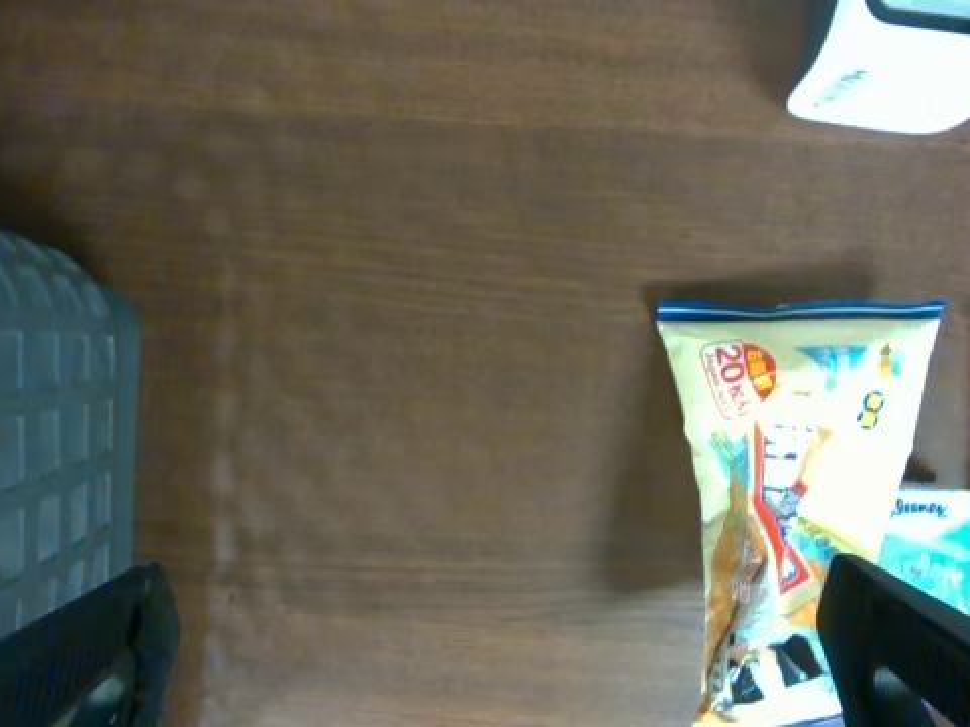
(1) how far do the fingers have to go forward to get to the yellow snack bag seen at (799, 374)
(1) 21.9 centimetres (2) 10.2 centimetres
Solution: 1
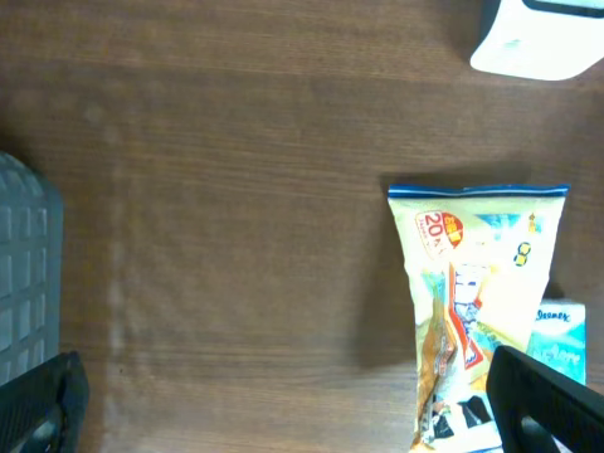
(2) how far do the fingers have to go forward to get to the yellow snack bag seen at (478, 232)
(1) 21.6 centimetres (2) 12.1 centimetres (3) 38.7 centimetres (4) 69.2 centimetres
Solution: 1
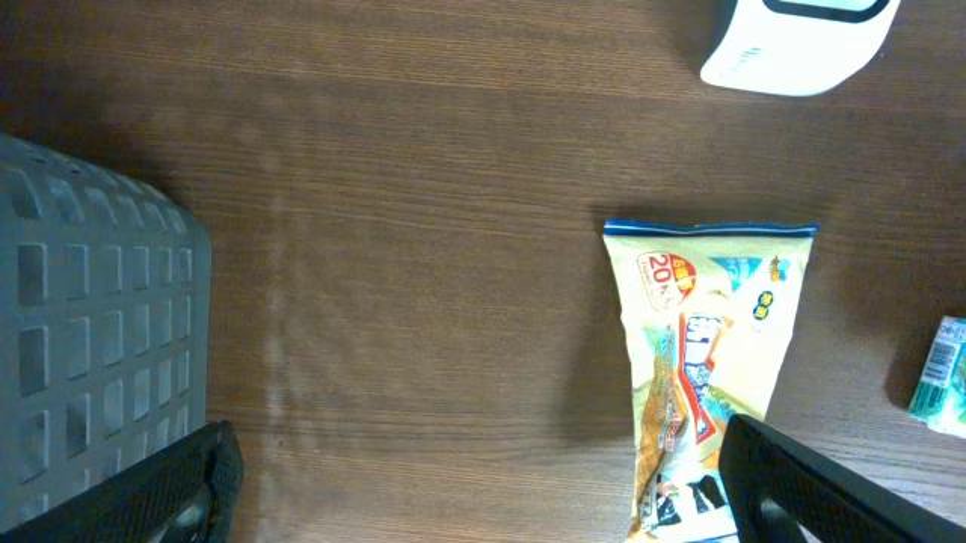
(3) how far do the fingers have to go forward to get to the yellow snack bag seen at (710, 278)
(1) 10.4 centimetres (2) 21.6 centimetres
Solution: 2
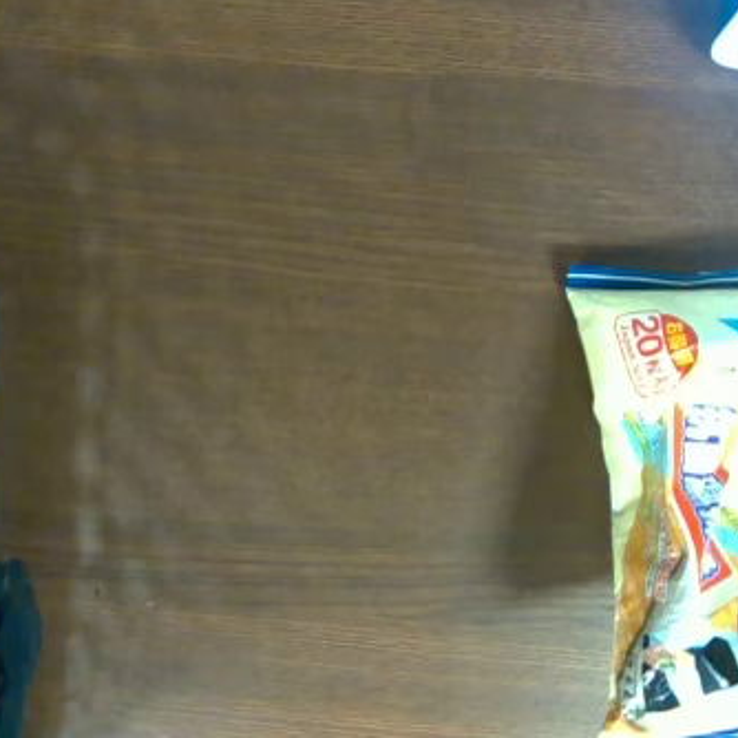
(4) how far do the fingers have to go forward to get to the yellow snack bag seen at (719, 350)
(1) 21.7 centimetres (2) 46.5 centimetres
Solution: 1
